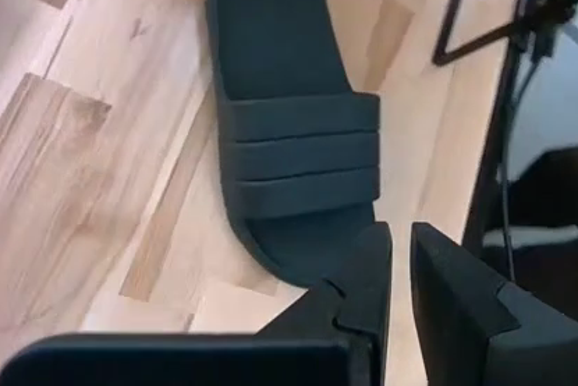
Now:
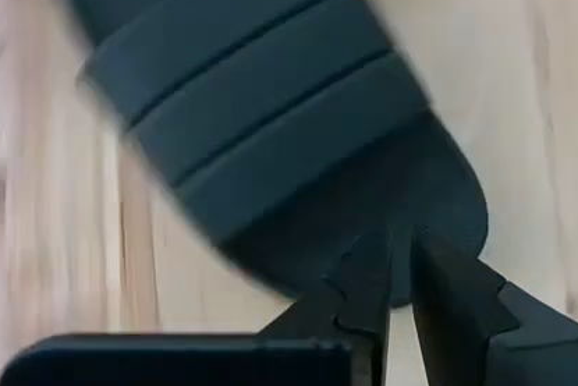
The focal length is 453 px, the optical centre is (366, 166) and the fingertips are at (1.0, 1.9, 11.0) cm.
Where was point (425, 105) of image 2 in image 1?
[376, 197]
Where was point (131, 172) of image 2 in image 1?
[191, 149]
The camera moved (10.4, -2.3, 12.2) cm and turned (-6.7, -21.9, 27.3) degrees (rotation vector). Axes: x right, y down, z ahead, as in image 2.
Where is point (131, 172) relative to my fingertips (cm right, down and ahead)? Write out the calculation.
Match in image 1: (191, 149)
Lens distortion: small
Without the rotation = (191, 149) rotated by (6.7, 21.9, -27.3) degrees = (365, 138)
Disparity in x = 365 - 131 = 234 px
Pixels from centre = 365 - 366 = -1 px
Depth = (focal length * move right - pixels from centre * move ahead) / disparity = (453 * 10.4 - (-1) * 12.2) / 234 = (4711.2 - (-12.2)) / 234 = 4723.4 / 234 = 20.2 cm
Right of the camera = (x - centre x) * depth / focal length = (131 - 366) * 20.2 / 453 = -10.5 cm
Down from the camera = (y - centre y) * depth / focal length = (172 - 166) * 20.2 / 453 = 0.3 cm
From the fingertips = (right, down, depth) - fingertips = (-10.5, 0.3, 20.2) - (1.0, 1.9, 11.0) = (-11.5, -1.6, 9.2) cm
Would the fingertips close on that exact spot? no
